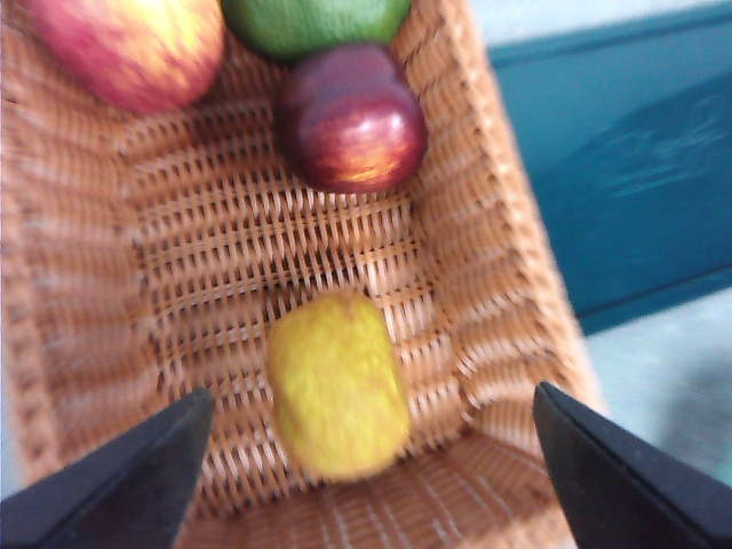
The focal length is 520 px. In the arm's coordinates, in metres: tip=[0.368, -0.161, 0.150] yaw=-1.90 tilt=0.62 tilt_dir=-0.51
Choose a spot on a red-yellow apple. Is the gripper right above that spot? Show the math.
Red-yellow apple: at (127, 47)
Going straight down, the gripper lands at: (354, 403)
Error right in the picture ≈ -0.087 m
Error up in the picture ≈ 0.129 m
Picture right, in the arm's axes = (cos(yaw), sin(yaw)) = (cos(-1.90), sin(-1.90)) = (-0.323, -0.946)
Picture up, in the arm's axes = (-sin(yaw), cos(yaw)) = (0.946, -0.323)
Move = error right × picture right + error up × picture up = -0.087 × (-0.323, -0.946) + 0.129 × (0.946, -0.323) = (0.150, 0.041) m
New position = tip + move = (0.368, -0.161) + (0.150, 0.041) = (0.518, -0.120) m
Length of the move = √(0.150² + 0.041²) = 0.156 m
Lined up (within 0.02 m)? 0.156 ≥ 0.02, so no
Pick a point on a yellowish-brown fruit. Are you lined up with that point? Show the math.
Yellowish-brown fruit: at (337, 388)
Going straight down, the gripper lands at: (354, 403)
Error right in the picture ≈ -0.006 m
Error up in the picture ≈ 0.005 m
Picture right, in the arm's axes = (cos(yaw), sin(yaw)) = (cos(-1.90), sin(-1.90)) = (-0.323, -0.946)
Picture up, in the arm's axes = (-sin(yaw), cos(yaw)) = (0.946, -0.323)
Move = error right × picture right + error up × picture up = -0.006 × (-0.323, -0.946) + 0.005 × (0.946, -0.323) = (0.007, 0.004) m
New position = tip + move = (0.368, -0.161) + (0.007, 0.004) = (0.375, -0.157) m
Length of the move = √(0.007² + 0.004²) = 0.008 m
Lined up (within 0.02 m)? 0.008 < 0.02, so yes
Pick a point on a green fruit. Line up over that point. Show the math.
Green fruit: at (315, 21)
Going straight down, the gripper lands at: (354, 403)
Error right in the picture ≈ -0.019 m
Error up in the picture ≈ 0.156 m
Picture right, in the arm's axes = (cos(yaw), sin(yaw)) = (cos(-1.90), sin(-1.90)) = (-0.323, -0.946)
Picture up, in the arm's axes = (-sin(yaw), cos(yaw)) = (0.946, -0.323)
Move = error right × picture right + error up × picture up = -0.019 × (-0.323, -0.946) + 0.156 × (0.946, -0.323) = (0.154, -0.032) m
New position = tip + move = (0.368, -0.161) + (0.154, -0.032) = (0.522, -0.193) m
Length of the move = √(0.154² + (-0.032)²) = 0.157 m
Lined up before the move (within 0.02 m)? 0.157 ≥ 0.02, so no
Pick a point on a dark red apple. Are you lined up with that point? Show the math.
Dark red apple: at (352, 118)
Going straight down, the gripper lands at: (354, 403)
Error right in the picture ≈ -0.003 m
Error up in the picture ≈ 0.107 m
Picture right, in the arm's axes = (cos(yaw), sin(yaw)) = (cos(-1.90), sin(-1.90)) = (-0.323, -0.946)
Picture up, in the arm's axes = (-sin(yaw), cos(yaw)) = (0.946, -0.323)
Move = error right × picture right + error up × picture up = -0.003 × (-0.323, -0.946) + 0.107 × (0.946, -0.323) = (0.102, -0.032) m
New position = tip + move = (0.368, -0.161) + (0.102, -0.032) = (0.470, -0.193) m
Length of the move = √(0.102² + (-0.032)²) = 0.107 m
Lined up (within 0.02 m)? 0.107 ≥ 0.02, so no
